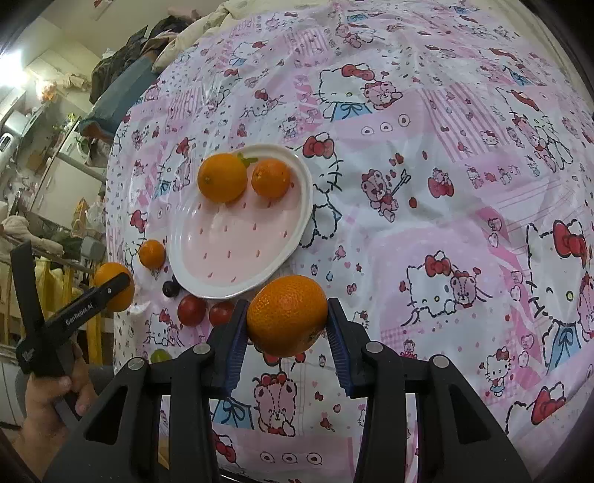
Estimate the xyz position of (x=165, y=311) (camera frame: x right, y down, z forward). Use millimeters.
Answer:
(-170, 88, 277)

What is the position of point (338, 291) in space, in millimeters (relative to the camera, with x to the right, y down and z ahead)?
(43, 37, 191)

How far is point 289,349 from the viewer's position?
0.322ft

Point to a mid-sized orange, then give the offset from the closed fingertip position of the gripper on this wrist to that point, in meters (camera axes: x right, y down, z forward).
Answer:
(286, 316), offset (-0.002, -0.007, -0.034)

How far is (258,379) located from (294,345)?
0.411ft

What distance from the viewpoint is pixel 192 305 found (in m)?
0.240

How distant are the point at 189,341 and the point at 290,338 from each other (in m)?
0.210

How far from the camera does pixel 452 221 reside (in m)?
0.168

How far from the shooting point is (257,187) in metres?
0.240

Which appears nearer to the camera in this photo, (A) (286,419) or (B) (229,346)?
(B) (229,346)

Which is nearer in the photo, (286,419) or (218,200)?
(286,419)

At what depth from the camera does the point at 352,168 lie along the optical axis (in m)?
0.213

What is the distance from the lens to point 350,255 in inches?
7.63

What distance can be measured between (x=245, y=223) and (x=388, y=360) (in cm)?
23.0

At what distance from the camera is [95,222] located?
1.445 m

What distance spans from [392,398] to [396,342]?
0.120m

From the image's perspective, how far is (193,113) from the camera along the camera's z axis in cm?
41.7

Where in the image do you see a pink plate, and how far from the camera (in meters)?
[208, 286], 0.235 meters

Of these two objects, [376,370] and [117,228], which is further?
[117,228]
